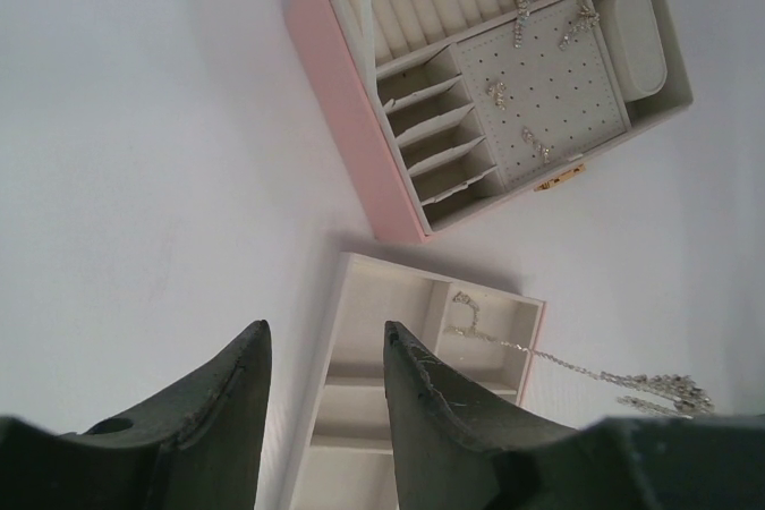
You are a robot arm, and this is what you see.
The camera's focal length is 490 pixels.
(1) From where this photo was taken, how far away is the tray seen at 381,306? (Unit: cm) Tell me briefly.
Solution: I'd estimate 37.2 centimetres.
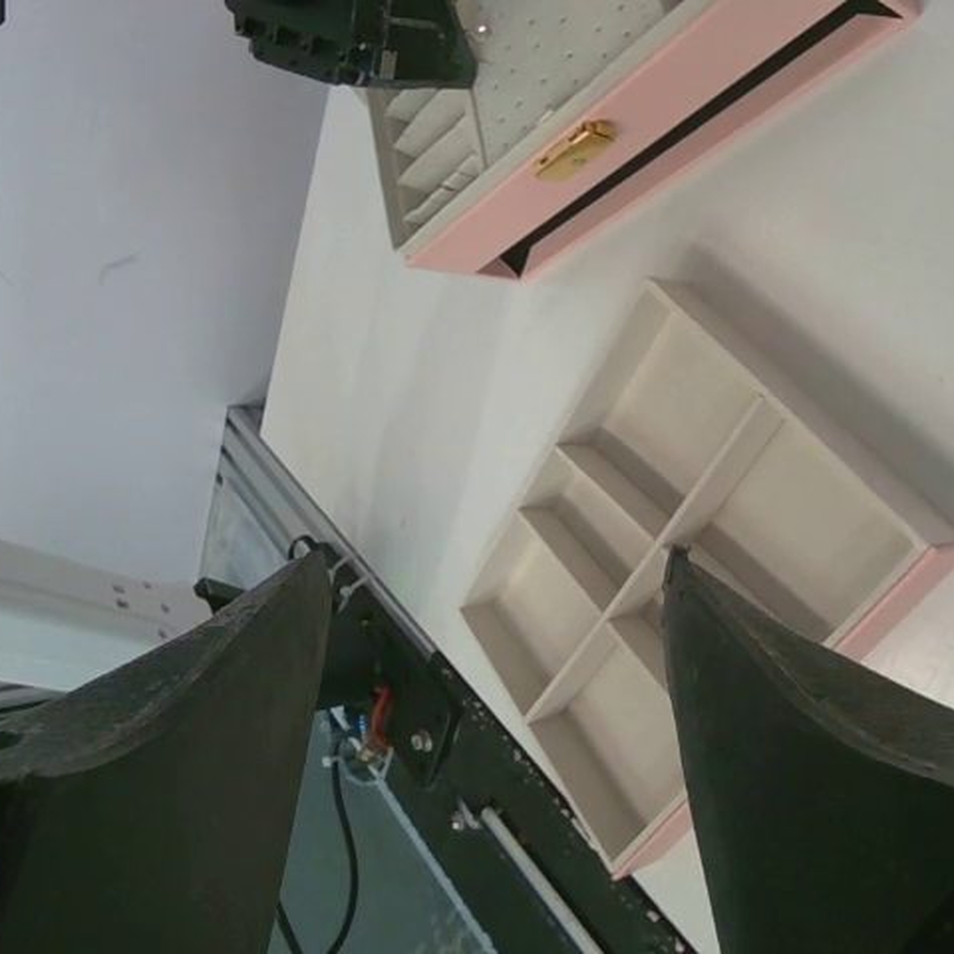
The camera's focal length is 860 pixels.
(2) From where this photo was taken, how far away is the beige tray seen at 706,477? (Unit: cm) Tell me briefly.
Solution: I'd estimate 35.0 centimetres.
